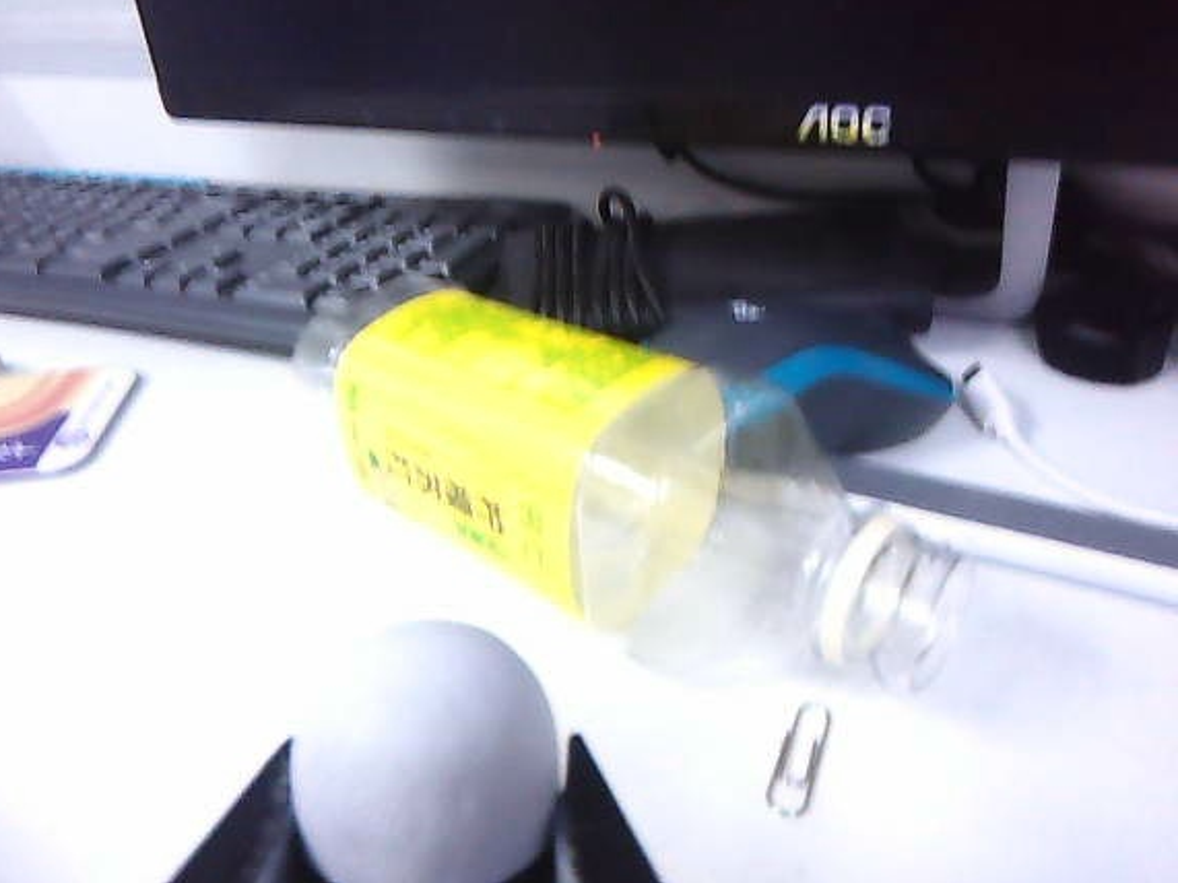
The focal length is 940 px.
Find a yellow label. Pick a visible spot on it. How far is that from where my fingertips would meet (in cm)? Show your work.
Where the fingertips would meet: at (441, 751), depth ≈ 9.6 cm
Yellow label: at (479, 401), depth ≈ 21.7 cm
Forward = object depth − fingertip depth = 21.7 − 9.6 = 12.1 cm
Right of the fingertips ≈ -0.3 cm
Down from the fingertips ≈ -3.4 cm
Straight-line distance = √(forward² + right² + down²) = √(12.1² + (-0.3)² + (-3.4)²) = 12.6 cm
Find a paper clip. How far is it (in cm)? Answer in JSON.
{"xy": [791, 787], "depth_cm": 18.3}
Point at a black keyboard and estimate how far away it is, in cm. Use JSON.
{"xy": [168, 256], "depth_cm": 40.1}
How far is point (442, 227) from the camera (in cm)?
39.5
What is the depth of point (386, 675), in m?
0.088
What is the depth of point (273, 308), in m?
0.346
